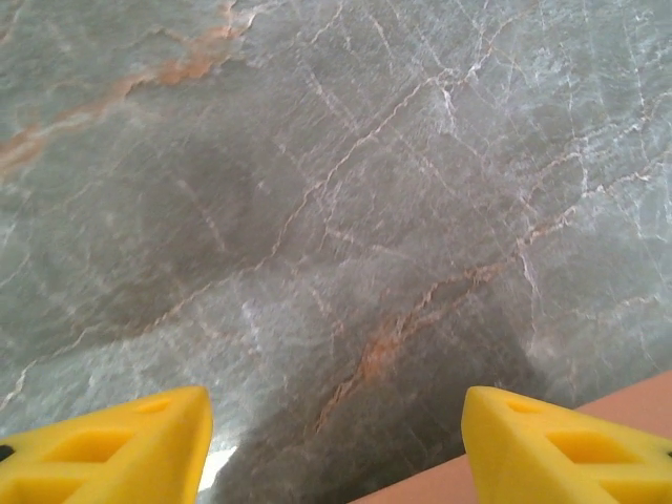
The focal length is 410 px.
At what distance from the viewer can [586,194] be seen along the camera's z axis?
149 millimetres

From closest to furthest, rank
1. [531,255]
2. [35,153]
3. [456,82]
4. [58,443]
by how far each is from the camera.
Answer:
1. [58,443]
2. [35,153]
3. [456,82]
4. [531,255]

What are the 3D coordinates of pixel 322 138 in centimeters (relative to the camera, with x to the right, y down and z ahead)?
(-0.2, -3.2, 11.6)

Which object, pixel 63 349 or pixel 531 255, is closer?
pixel 63 349

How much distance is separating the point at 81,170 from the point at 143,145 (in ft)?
0.052

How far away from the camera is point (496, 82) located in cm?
13.0

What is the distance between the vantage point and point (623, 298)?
0.163 meters

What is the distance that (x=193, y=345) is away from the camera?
0.115m

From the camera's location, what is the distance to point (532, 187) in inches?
5.55

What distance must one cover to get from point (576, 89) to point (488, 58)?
0.122 ft

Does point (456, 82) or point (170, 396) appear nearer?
point (170, 396)

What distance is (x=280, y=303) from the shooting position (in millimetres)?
121

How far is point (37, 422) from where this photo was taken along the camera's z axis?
0.349 feet

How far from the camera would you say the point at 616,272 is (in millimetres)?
160

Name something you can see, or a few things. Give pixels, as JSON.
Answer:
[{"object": "paper box", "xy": [630, 404]}]

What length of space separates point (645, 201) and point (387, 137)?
0.366 ft

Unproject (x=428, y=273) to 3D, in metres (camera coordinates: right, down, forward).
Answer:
(0.032, 0.007, 0.134)

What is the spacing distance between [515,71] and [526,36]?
0.012m
